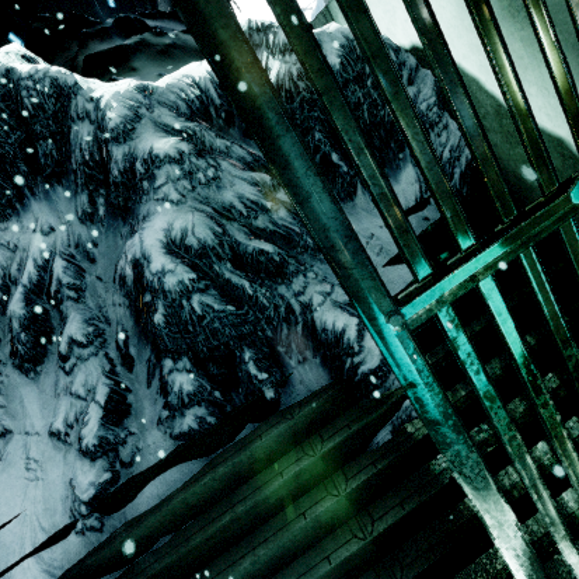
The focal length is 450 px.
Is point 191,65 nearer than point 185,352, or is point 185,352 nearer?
point 185,352

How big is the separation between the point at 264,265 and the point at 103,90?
1.32 meters

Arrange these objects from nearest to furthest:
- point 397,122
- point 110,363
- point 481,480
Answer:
point 397,122
point 481,480
point 110,363

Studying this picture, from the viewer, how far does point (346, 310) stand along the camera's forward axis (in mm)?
2465

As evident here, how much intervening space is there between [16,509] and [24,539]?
0.16 meters

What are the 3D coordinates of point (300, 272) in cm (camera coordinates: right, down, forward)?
(6, -10, 245)

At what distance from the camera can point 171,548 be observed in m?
2.33

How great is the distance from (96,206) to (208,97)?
0.90 m

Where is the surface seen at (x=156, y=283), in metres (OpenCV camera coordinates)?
(-0.65, -0.03, 2.19)

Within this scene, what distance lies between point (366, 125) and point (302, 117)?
41 centimetres

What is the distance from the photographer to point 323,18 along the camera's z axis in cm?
338

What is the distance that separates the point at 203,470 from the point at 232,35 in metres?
2.15

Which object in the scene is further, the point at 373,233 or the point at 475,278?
the point at 373,233

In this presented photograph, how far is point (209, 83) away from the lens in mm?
2494

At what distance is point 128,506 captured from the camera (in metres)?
2.47

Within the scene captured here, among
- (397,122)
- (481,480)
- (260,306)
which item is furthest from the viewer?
(260,306)

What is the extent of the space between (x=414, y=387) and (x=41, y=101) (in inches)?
95.0

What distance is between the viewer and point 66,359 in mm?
2523

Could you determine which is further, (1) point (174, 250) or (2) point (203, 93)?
(2) point (203, 93)

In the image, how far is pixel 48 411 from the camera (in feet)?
8.48

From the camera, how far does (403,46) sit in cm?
272

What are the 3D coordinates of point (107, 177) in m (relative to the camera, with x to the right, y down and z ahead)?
(-1.03, -0.64, 2.48)

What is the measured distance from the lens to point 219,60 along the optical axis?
1.04 metres
